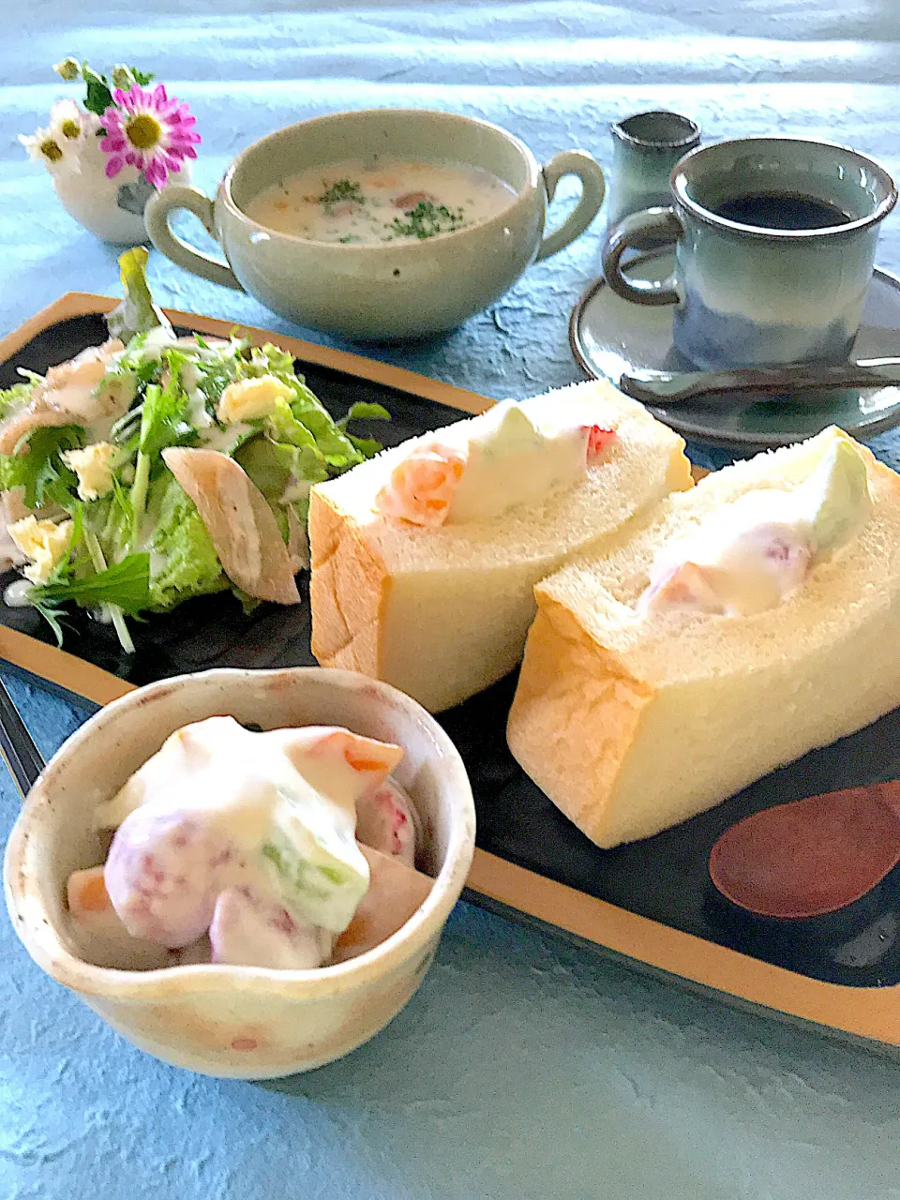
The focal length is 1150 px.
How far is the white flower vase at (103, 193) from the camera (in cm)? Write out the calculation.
Endpoints: (67, 142), (189, 183)
True size ~ 6.2 cm
Size in pixels = sqrt((189 - 67)**2 + (183 - 142)**2) = 129 px
Depth = focal length * true size / size in pixels = 1150 * 6.2 / 129 = 55.3 cm
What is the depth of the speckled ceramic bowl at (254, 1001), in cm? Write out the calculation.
Endpoints: (2, 866), (470, 866)
True size ~ 10.2 cm
Size in pixels = 470 - 2 = 468 px
Depth = focal length * true size / size in pixels = 1150 * 10.2 / 468 = 25.1 cm
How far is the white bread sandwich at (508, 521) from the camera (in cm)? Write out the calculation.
Endpoints: (311, 638), (683, 439)
True size ~ 12.5 cm
Size in pixels = sqrt((683 - 311)**2 + (638 - 439)**2) = 422 px
Depth = focal length * true size / size in pixels = 1150 * 12.5 / 422 = 34.1 cm
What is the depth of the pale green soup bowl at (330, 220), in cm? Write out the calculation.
Endpoints: (142, 220), (594, 220)
True size ~ 18.1 cm
Size in pixels = 594 - 142 = 452 px
Depth = focal length * true size / size in pixels = 1150 * 18.1 / 452 = 46.1 cm
